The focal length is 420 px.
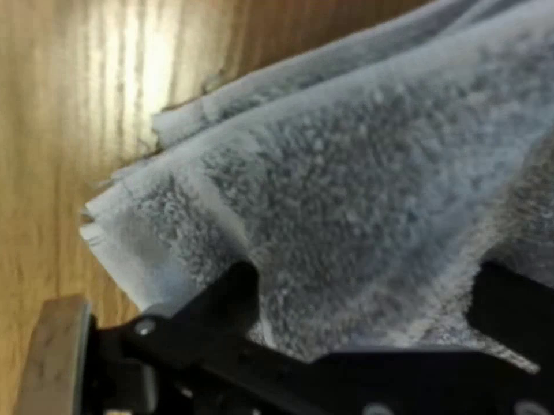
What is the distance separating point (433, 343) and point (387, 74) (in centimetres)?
8.8

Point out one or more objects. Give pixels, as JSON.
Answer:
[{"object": "towel", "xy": [352, 189]}]

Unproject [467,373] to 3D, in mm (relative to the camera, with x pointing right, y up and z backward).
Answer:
(40, -35, -88)

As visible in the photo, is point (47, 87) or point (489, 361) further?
point (47, 87)

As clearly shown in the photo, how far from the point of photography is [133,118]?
0.126 m

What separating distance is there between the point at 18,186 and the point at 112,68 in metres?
0.053

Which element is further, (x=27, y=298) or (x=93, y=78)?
(x=27, y=298)

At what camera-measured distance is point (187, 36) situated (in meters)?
0.115

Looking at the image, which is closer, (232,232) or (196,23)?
(196,23)

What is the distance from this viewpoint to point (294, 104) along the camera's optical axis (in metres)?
0.118

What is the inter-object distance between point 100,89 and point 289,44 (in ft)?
0.184

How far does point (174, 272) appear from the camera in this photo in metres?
0.145

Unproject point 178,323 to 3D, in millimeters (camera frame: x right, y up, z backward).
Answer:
(-25, -30, -109)

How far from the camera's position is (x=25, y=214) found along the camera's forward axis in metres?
0.143

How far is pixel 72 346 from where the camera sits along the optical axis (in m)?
0.093

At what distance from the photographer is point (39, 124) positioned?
12.9cm

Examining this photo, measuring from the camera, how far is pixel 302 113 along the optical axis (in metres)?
0.118
